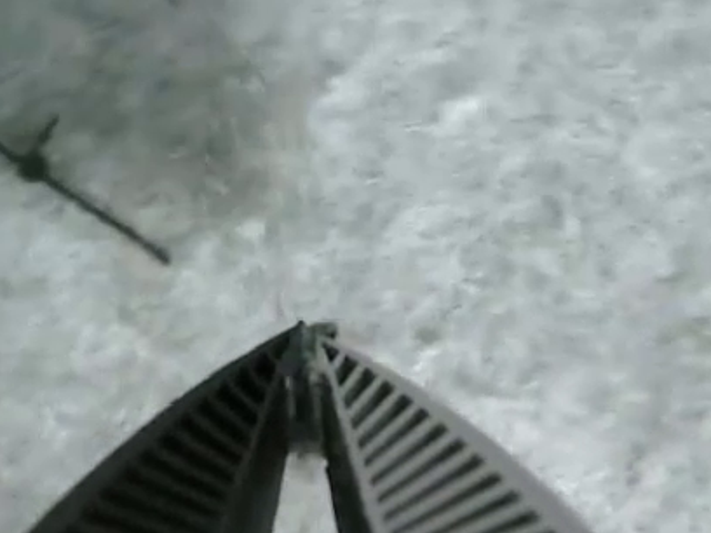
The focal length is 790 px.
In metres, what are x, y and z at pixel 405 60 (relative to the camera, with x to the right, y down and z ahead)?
(0.010, -0.041, 0.155)

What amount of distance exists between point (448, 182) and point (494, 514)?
0.271 feet

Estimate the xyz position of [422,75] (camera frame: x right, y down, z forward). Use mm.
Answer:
(13, -38, 156)

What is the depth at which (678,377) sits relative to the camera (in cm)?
16.5

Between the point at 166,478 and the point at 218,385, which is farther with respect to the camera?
the point at 218,385

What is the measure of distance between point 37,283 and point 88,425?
0.104 feet

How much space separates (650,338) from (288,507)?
3.29 inches

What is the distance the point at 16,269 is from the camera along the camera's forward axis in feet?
0.53

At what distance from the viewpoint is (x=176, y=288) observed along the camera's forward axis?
0.531 ft

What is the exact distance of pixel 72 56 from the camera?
15.6 cm

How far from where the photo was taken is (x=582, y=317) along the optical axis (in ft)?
0.54

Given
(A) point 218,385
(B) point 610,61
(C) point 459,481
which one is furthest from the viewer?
(B) point 610,61

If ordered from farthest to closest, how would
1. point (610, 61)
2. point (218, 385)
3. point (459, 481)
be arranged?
point (610, 61) > point (218, 385) > point (459, 481)

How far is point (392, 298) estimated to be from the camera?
0.16 m

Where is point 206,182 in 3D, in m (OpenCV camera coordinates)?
(-0.030, -0.017, 0.159)

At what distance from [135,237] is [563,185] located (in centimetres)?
8.8

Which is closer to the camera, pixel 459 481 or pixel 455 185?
pixel 459 481

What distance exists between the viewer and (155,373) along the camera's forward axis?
0.16 metres

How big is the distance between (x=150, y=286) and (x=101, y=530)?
0.08 m

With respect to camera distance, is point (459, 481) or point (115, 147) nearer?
point (459, 481)

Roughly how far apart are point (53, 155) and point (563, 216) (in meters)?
0.10

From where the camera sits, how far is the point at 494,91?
15.6cm

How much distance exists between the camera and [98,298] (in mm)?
163
